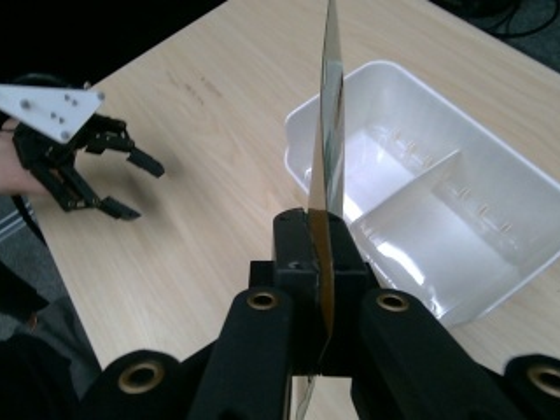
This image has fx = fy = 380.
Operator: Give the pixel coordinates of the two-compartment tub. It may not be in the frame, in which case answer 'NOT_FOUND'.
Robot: (x=501, y=165)
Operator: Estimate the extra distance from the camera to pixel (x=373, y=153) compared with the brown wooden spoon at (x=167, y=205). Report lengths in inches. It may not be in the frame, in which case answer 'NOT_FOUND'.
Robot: NOT_FOUND
